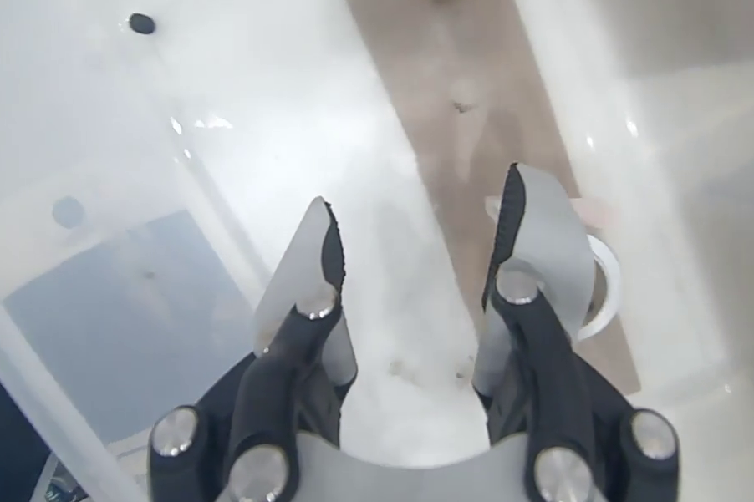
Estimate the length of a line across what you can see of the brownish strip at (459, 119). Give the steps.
Actual size ≈ 5.5 cm
Endpoints: (409, 139), (543, 86)
Size in pixels = √((543 − 409)² + (139 − 86)²) = 144 px
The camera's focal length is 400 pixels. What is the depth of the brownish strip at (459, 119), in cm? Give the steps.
Depth = focal length × actual size / size in pixels = 400 × 5.5 / 144 = 15.3 cm
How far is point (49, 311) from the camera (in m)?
0.20
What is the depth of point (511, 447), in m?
0.06
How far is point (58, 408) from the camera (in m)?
0.21
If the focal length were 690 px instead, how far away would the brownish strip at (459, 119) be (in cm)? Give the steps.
Depth = focal length × actual size / size in pixels = 690 × 5.5 / 144 = 26.4 cm
